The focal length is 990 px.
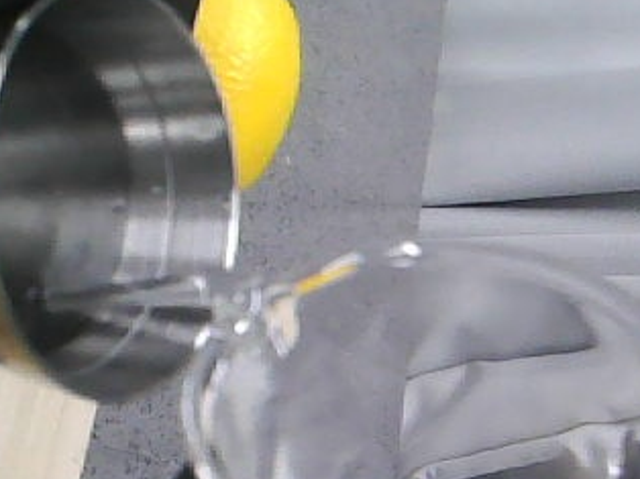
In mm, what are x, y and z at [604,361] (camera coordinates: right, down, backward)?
(49, 21, -166)

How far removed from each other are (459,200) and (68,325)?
22.39 inches

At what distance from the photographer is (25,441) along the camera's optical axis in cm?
30.9

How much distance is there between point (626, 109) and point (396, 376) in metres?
0.54

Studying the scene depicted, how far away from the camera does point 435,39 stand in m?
0.70

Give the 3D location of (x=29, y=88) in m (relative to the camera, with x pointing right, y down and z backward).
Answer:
(-0.032, -0.017, -0.119)

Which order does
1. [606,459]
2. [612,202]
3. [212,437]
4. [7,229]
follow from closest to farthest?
1. [212,437]
2. [7,229]
3. [606,459]
4. [612,202]

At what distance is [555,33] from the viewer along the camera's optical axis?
2.297 ft

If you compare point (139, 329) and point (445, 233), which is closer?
point (139, 329)

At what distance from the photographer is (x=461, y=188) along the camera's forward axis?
2.223ft

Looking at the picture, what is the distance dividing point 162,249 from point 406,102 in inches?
20.81

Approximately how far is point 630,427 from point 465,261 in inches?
1.67

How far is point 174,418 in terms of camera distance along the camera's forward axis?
16.19 inches

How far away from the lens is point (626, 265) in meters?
0.60

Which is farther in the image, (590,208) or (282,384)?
(590,208)

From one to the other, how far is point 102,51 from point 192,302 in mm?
33

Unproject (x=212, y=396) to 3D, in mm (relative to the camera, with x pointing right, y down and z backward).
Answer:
(-11, 16, -106)

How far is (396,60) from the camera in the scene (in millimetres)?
634

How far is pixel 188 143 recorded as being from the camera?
5.30 inches

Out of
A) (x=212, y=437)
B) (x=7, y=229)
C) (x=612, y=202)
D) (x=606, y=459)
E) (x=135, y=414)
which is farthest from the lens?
(x=612, y=202)

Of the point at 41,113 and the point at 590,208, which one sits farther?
the point at 590,208

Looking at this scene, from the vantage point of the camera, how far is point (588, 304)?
166 millimetres
